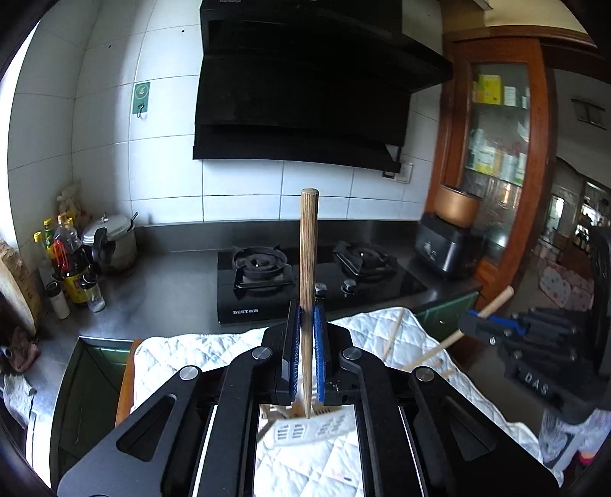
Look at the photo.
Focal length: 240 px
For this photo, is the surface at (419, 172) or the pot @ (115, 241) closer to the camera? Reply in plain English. The pot @ (115, 241), it seems.
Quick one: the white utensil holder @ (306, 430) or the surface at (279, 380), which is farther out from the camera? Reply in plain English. Farther: the white utensil holder @ (306, 430)
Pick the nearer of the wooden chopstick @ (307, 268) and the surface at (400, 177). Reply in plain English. The wooden chopstick @ (307, 268), it seems.
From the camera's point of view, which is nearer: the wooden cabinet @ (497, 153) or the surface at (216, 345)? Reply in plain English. the surface at (216, 345)
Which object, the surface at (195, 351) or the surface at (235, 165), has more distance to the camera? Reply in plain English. The farther one is the surface at (235, 165).
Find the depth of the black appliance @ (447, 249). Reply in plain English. I'd say 85.6 centimeters.
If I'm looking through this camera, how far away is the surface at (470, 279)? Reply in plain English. 93.3 centimeters or so.
